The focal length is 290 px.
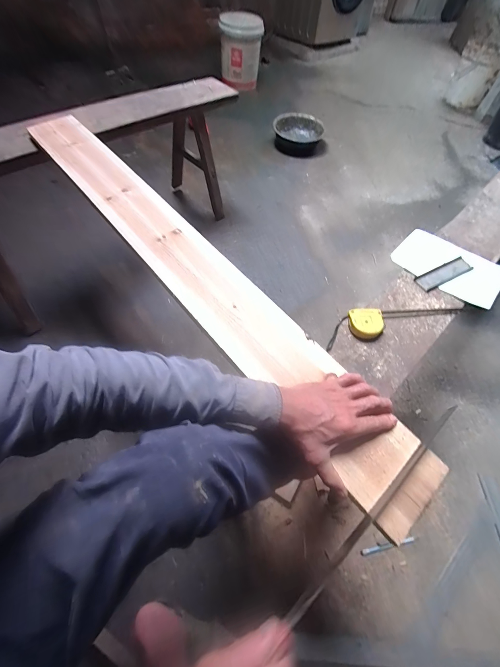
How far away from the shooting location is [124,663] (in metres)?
0.560

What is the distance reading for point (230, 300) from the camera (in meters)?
0.517

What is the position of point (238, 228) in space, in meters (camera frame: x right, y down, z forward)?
(-0.052, -0.499, 1.375)

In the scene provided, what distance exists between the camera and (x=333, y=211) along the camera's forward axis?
1550 mm

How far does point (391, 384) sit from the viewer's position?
1.606 ft

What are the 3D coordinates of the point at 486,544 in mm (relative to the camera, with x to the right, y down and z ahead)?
(611, 544, 775)

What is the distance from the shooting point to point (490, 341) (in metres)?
1.084

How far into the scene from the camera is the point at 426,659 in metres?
0.643

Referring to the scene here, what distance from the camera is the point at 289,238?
1373 millimetres

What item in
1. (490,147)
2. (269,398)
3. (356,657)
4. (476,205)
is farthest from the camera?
(490,147)

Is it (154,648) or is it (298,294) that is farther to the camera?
(298,294)

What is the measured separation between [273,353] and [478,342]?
3.286ft

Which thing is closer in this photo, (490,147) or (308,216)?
(308,216)

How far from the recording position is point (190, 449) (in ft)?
0.934

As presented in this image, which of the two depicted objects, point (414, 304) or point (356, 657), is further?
point (356, 657)

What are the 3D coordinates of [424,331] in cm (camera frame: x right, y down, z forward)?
(32.5, -0.5, 54.9)

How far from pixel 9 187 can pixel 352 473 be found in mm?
1564

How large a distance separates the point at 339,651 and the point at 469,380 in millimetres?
829

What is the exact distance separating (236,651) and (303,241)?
1.354 metres

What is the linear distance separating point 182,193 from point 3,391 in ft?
4.958

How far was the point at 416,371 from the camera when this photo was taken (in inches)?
40.52

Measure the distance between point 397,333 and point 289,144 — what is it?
1743 mm

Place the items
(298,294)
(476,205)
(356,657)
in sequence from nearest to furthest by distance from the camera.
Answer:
(356,657), (476,205), (298,294)
